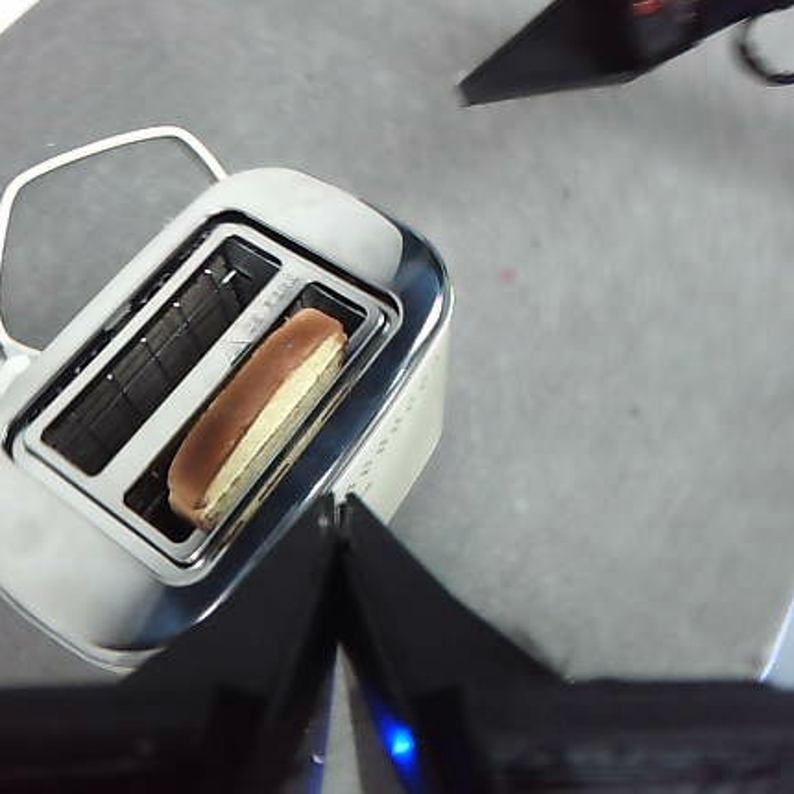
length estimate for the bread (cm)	10.9
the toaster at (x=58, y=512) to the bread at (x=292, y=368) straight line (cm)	12.0
